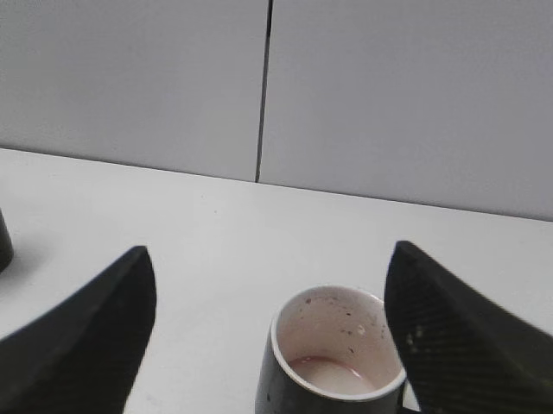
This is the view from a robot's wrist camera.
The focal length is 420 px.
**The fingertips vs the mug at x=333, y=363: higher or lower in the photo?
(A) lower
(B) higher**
(B) higher

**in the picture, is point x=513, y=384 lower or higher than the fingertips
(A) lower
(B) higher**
(A) lower

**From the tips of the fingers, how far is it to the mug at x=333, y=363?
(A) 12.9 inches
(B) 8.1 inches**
(B) 8.1 inches

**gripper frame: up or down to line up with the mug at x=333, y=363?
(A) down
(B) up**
(A) down

